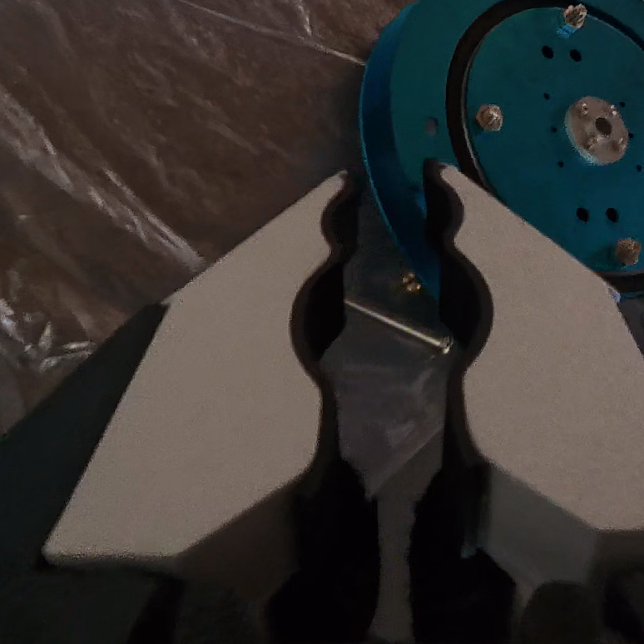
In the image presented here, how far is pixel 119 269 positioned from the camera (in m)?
0.146

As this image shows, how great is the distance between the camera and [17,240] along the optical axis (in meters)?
0.139

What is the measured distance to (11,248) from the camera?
13.9 cm

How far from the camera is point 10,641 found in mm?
65

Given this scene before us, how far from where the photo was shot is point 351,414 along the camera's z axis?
0.160 m

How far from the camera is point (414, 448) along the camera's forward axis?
0.165m

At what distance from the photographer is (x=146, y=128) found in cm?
15.4
